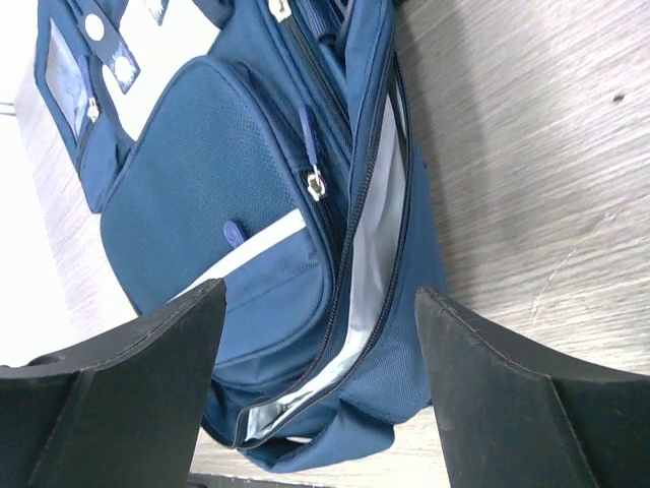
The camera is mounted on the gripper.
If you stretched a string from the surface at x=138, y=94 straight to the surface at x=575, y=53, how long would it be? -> 25.9 cm
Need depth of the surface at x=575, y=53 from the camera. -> 18.7 cm
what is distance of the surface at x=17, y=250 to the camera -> 72.6 cm
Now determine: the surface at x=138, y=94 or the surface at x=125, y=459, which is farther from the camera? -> the surface at x=138, y=94
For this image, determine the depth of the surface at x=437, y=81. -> 23.1 cm
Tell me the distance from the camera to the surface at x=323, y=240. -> 19.1 cm
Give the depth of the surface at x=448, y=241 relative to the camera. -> 24.0 cm
